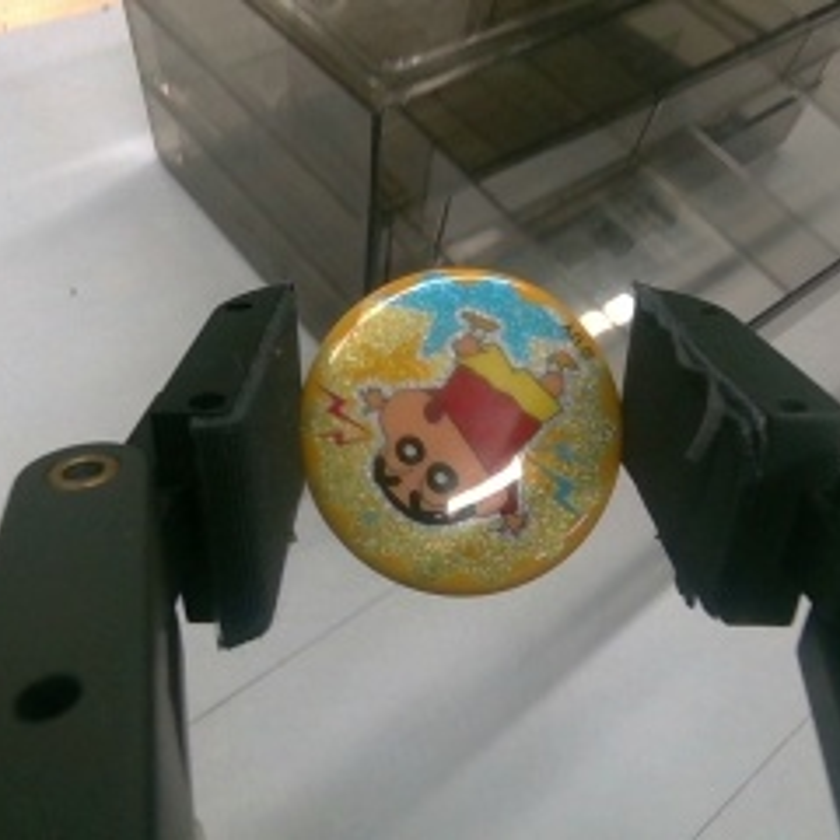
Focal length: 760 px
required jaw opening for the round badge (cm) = 4.0
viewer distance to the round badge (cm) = 9.2
